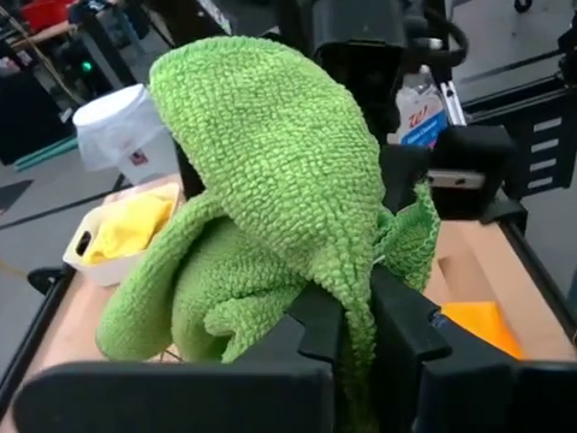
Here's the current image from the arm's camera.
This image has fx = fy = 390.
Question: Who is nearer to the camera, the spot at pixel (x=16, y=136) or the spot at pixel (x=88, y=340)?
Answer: The spot at pixel (x=88, y=340).

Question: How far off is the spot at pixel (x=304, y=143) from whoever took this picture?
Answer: Around 9.6 centimeters.

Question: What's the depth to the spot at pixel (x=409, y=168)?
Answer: Around 21.3 centimeters.

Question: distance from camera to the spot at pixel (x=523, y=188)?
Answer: Around 72.2 centimeters.

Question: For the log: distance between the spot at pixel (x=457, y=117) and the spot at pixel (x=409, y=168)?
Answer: Around 45.2 centimeters.

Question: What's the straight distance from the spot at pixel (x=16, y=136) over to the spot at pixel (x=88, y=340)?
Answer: Around 455.3 centimeters.

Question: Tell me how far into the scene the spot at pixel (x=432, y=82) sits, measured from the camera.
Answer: Around 55.6 centimeters.

